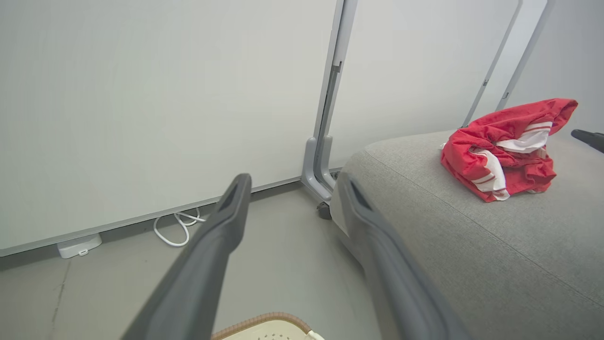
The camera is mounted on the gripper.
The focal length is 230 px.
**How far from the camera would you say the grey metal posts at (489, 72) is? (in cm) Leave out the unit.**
121.6

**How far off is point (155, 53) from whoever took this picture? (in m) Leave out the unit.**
0.472

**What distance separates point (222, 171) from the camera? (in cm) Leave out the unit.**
69.9

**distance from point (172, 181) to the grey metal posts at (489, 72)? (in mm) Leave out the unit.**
1596

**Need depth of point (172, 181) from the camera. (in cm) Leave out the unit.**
62.7

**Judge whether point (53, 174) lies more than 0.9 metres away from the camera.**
No.

